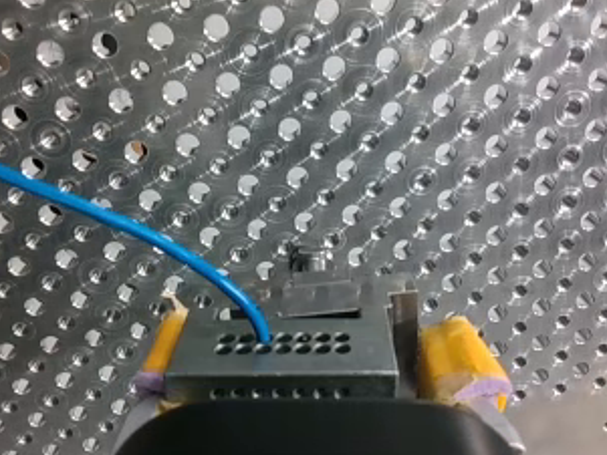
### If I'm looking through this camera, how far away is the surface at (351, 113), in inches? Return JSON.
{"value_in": 9.3}

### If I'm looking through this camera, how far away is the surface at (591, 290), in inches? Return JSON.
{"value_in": 10.8}

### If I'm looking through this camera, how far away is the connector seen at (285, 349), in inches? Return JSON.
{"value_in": 5.0}

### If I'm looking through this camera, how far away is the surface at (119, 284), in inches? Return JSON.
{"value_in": 10.3}

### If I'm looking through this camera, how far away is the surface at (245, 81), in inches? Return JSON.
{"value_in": 9.0}

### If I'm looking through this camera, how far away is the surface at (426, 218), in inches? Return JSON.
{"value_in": 10.1}

